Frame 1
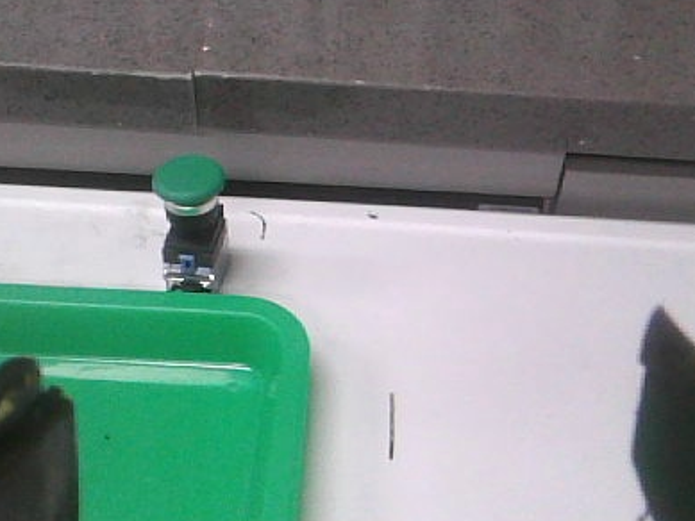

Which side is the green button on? Left.
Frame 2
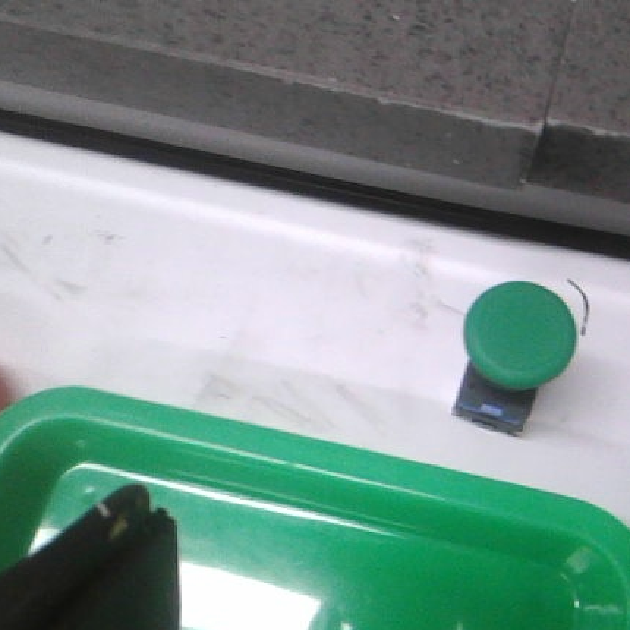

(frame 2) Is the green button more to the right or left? Right.
